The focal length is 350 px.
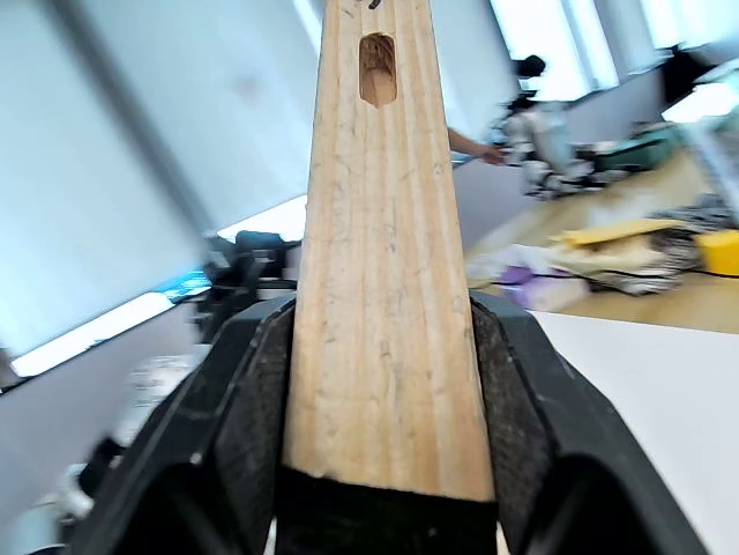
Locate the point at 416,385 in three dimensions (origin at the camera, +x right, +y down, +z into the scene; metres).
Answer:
(0.008, 0.019, 0.070)

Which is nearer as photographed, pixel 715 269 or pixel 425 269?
pixel 425 269

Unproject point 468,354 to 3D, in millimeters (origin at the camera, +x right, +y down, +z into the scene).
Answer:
(19, 14, 71)

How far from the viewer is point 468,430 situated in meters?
0.07

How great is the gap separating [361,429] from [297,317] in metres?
0.03

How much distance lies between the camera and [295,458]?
2.64 inches

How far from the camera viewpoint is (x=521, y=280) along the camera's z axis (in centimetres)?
64.1

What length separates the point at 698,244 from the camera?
1.760ft

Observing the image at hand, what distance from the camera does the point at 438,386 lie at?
0.07 metres

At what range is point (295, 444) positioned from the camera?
6.8cm

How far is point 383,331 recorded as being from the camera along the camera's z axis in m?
0.07

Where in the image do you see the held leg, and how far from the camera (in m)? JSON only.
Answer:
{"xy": [377, 209], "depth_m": 0.087}

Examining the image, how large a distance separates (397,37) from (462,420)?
0.11 m

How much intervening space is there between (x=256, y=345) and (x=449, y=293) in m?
0.04

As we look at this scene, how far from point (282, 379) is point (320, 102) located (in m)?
0.08

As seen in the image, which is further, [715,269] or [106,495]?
[715,269]

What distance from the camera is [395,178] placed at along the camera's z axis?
0.09m

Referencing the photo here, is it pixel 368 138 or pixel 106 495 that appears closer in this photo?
pixel 106 495
